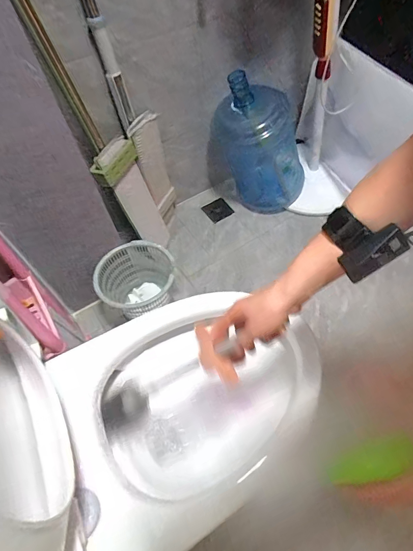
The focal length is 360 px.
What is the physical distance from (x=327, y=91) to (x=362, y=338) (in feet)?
2.528

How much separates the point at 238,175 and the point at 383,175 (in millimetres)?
918

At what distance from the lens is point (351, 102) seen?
1.120m

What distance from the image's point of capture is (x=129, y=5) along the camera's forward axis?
918mm

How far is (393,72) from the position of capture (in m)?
1.028

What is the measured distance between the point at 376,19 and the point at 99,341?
1.067 metres

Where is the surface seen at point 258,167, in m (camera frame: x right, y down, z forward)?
(0.178, -0.359, 1.185)

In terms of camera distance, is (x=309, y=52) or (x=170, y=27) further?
(x=309, y=52)

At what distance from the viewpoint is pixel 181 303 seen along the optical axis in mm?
743

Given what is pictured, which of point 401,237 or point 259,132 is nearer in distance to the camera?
point 401,237

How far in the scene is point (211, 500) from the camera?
55.0 centimetres

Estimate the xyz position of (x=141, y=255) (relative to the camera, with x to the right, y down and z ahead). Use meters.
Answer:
(-0.196, -0.063, 1.147)

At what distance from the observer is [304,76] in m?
1.296

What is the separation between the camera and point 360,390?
96.2cm

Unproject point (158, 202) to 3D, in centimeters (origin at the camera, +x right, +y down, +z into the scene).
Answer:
(-16.5, -26.2, 130.6)

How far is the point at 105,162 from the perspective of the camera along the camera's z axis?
0.994 m

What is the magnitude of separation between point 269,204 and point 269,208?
0.84 inches

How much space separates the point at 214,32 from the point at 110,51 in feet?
1.040

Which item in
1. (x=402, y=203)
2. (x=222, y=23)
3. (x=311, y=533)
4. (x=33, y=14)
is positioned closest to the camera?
(x=402, y=203)

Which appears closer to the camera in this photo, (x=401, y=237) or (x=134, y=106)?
(x=401, y=237)

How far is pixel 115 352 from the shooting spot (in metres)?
0.699

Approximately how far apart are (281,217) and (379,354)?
0.611 meters

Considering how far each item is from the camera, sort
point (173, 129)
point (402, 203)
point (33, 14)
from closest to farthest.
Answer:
1. point (402, 203)
2. point (33, 14)
3. point (173, 129)
